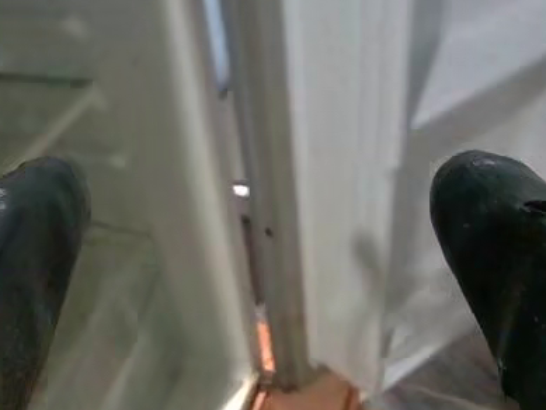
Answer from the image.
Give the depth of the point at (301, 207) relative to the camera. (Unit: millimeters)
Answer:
521 mm
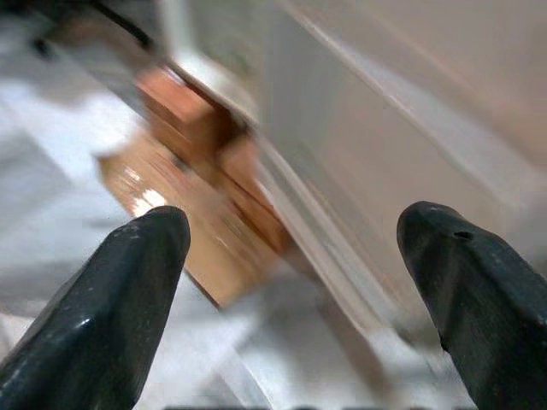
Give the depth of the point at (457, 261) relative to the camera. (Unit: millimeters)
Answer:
73 mm
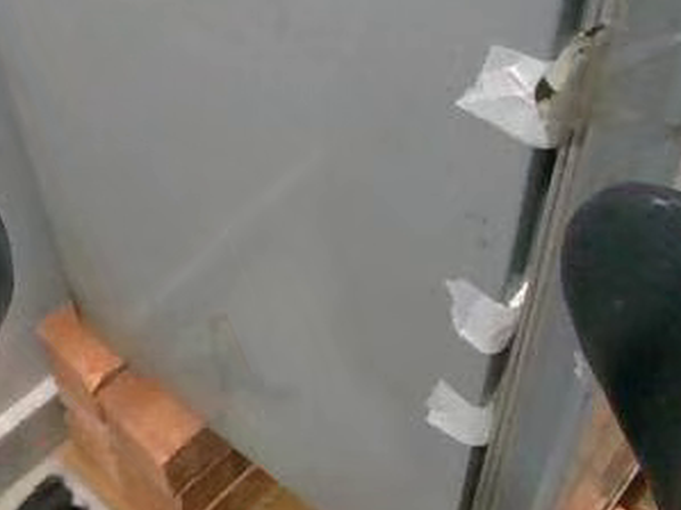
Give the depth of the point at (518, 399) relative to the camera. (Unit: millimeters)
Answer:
462 mm
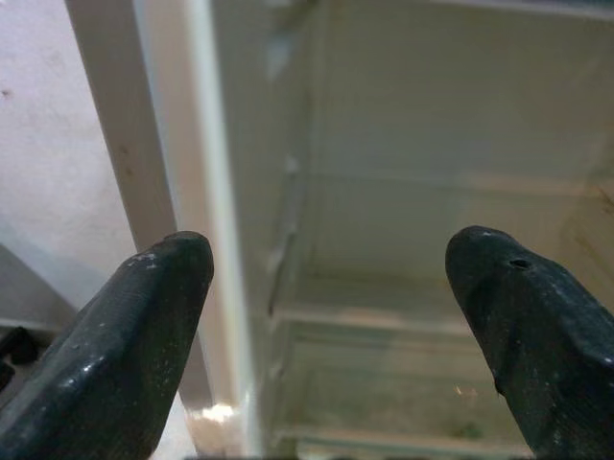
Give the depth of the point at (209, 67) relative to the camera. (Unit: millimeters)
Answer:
131 mm
